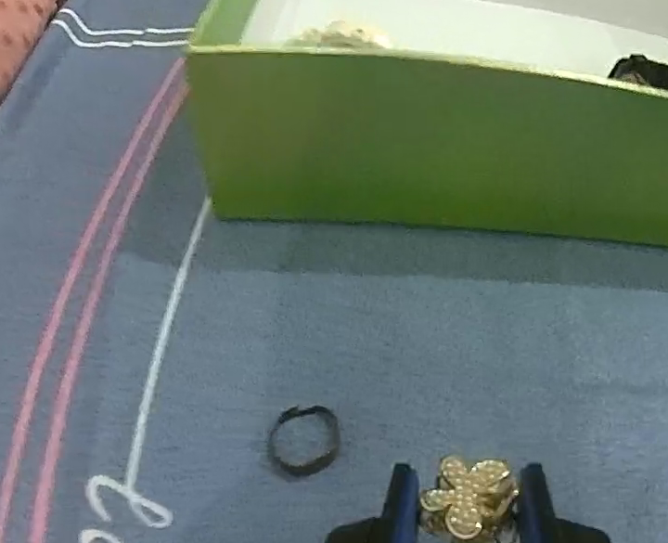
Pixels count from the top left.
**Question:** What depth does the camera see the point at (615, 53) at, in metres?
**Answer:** The point at (615, 53) sits about 0.290 metres away.

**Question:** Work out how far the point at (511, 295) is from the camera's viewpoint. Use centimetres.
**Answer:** It's about 18.7 centimetres away.

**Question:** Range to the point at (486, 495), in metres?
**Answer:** Estimated at 0.108 metres.

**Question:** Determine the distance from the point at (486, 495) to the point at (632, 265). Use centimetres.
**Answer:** ~13.0 centimetres

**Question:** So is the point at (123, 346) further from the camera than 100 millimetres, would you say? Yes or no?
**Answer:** Yes

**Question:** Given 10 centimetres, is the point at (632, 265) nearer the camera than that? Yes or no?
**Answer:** No

